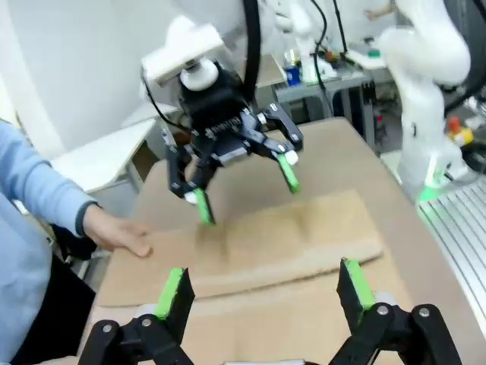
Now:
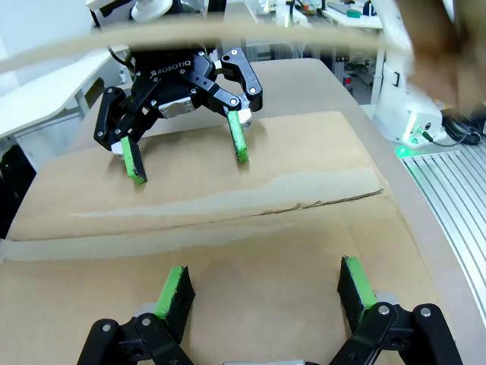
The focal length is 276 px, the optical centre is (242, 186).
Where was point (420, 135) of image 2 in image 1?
[442, 176]
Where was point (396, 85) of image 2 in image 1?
[414, 135]
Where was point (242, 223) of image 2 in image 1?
[283, 287]
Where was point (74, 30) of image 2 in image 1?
[113, 96]
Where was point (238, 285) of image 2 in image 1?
[281, 329]
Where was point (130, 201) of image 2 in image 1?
[201, 274]
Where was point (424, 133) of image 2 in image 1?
[445, 173]
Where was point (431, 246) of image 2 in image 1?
[442, 285]
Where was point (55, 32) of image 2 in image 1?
[95, 98]
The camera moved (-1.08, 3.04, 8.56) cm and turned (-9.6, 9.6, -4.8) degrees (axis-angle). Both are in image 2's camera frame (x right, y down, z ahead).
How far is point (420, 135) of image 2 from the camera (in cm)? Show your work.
In image 1: (442, 176)
Lens distortion: too large to triangulate
Estimated depth ≈ 56.0 cm
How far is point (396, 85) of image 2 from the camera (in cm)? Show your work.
In image 1: (414, 135)
Lens distortion: too large to triangulate
Estimated depth ≈ 51.2 cm
